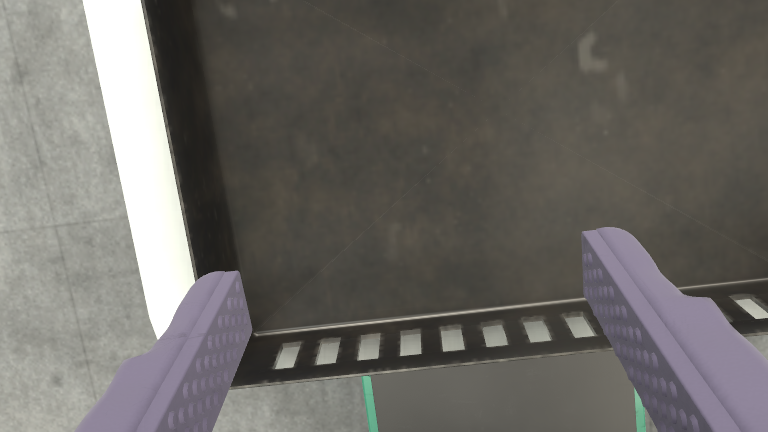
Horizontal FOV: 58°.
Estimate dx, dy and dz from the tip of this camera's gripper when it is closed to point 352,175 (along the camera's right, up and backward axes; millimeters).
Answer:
(-25, 40, -244)

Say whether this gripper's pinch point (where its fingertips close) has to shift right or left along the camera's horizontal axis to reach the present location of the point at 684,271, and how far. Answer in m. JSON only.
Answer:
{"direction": "right", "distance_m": 0.173}

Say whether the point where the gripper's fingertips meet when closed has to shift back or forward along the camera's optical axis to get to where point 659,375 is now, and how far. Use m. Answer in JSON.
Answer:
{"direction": "back", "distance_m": 0.054}

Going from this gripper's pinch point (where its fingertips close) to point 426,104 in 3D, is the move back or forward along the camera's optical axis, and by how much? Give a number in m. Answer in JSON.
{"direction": "forward", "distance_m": 0.233}

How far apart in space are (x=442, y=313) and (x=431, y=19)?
0.572 ft

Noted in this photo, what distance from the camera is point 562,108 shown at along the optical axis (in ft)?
1.307

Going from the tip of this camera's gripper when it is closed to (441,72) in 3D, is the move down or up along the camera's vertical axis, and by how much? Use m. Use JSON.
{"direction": "up", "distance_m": 0.098}

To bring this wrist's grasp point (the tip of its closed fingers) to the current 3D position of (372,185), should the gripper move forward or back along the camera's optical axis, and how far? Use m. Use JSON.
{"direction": "forward", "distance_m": 0.244}

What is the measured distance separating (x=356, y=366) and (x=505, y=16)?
211mm

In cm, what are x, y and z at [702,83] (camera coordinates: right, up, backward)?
(18.0, 7.5, -39.2)

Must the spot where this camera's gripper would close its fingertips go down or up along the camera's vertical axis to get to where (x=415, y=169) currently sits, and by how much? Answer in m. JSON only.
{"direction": "up", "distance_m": 0.043}

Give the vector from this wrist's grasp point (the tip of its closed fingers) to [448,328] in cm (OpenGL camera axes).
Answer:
(3.2, -5.1, -24.7)

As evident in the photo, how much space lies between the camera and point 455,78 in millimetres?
397

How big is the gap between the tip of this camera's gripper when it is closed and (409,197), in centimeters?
24.7

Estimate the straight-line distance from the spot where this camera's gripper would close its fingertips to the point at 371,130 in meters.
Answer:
0.247

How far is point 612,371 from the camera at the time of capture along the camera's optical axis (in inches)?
38.42

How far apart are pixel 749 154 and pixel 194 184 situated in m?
0.313

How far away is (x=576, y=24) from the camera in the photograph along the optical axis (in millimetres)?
388

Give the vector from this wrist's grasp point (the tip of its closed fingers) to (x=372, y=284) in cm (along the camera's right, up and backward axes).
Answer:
(-1.4, -2.6, -25.8)

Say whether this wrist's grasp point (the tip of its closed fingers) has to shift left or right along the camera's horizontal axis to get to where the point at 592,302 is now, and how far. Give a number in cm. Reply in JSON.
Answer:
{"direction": "right", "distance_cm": 4.1}
